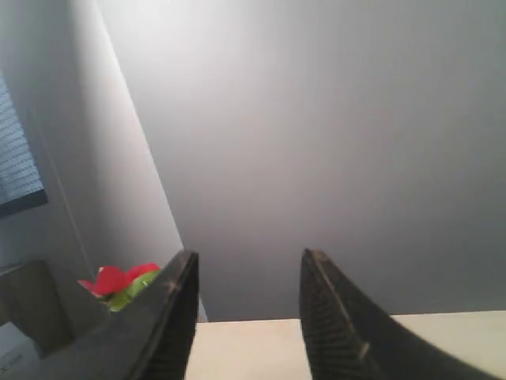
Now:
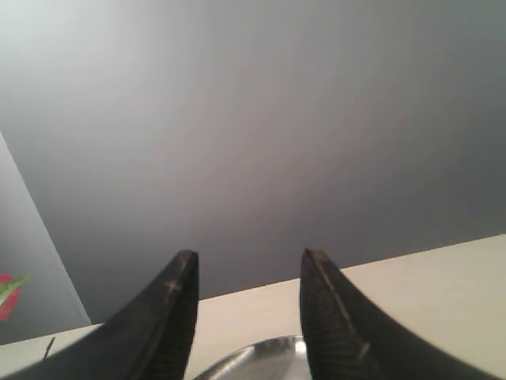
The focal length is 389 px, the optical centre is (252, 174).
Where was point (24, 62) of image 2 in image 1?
[174, 82]
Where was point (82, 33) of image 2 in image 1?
[224, 56]
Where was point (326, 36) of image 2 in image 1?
[477, 56]
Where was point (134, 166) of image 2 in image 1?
[258, 181]
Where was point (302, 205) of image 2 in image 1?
[433, 237]
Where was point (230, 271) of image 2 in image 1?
hidden
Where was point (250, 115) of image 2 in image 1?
[380, 138]
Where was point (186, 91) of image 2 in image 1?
[315, 111]
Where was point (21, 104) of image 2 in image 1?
[168, 118]
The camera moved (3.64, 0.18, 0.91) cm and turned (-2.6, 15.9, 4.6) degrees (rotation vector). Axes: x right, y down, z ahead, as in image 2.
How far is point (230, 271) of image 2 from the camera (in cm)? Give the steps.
Same point in image 1: hidden, so can't triangulate
Depth ≈ 113.2 cm
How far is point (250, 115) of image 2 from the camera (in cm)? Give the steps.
Same point in image 1: (380, 138)
Lens distortion: small
Without the rotation = (380, 138) rotated by (2.6, -15.9, -4.6) degrees = (264, 117)
Disparity in x = 264 - 250 = 14 px
Pixels from centre = 264 - 252 = 12 px
Depth = (focal length · move right - pixels from centre · move ahead) / disparity = (389 · 3.64 - 12 · 0.91) / 14 = (1415.96 - 10.92) / 14 = 1405.04 / 14 = 100.4 cm
